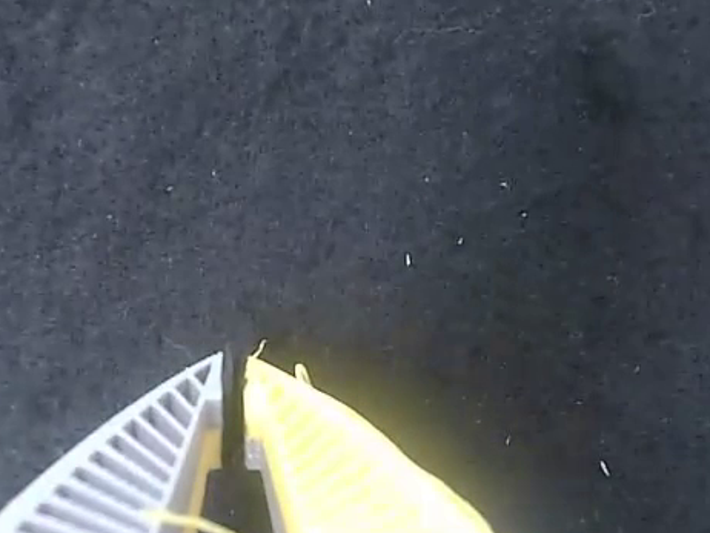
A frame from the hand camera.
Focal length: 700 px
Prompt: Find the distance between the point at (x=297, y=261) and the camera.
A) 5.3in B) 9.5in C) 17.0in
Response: A) 5.3in

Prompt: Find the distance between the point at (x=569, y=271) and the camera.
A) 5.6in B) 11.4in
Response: A) 5.6in

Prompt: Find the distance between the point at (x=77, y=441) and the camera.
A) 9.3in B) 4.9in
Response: B) 4.9in

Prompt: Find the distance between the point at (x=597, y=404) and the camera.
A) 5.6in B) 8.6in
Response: A) 5.6in

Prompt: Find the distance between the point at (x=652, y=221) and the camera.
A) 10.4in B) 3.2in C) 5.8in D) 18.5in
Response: C) 5.8in

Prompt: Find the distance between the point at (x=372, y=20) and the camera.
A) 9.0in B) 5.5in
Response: B) 5.5in

